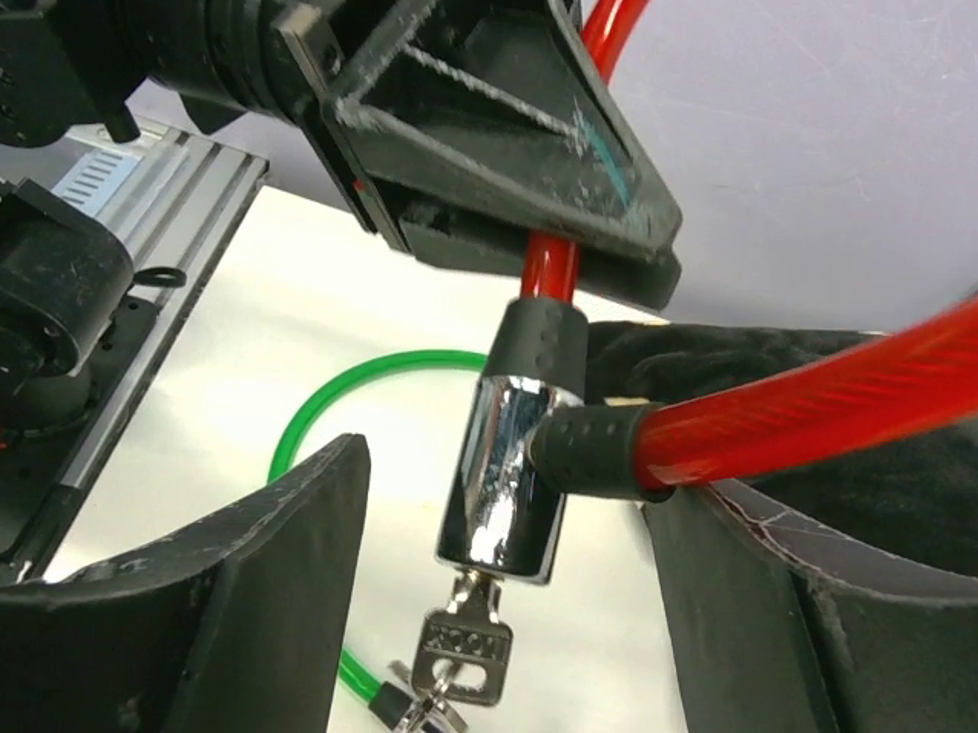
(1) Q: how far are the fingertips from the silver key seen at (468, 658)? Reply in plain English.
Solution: Distance from the claw tips to the silver key seen at (468, 658) is estimated at 48 millimetres.
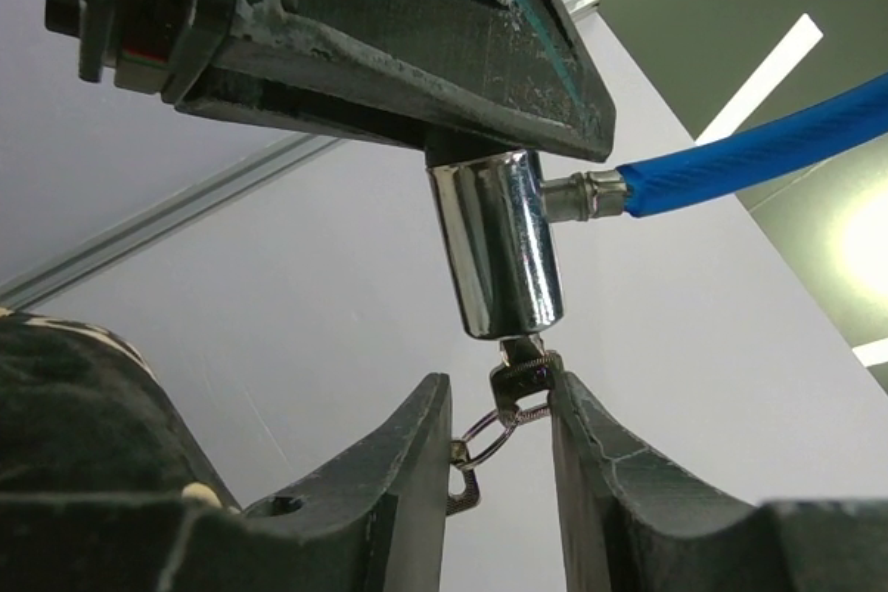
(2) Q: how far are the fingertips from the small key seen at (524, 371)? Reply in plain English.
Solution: Distance from the claw tips to the small key seen at (524, 371) is estimated at 9 millimetres.
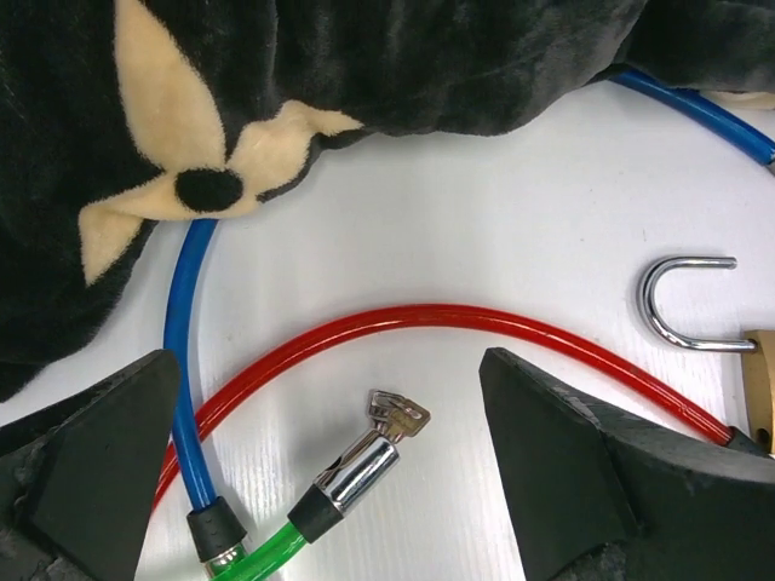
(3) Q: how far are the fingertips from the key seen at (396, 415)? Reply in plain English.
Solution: Distance from the claw tips to the key seen at (396, 415) is estimated at 126 millimetres.
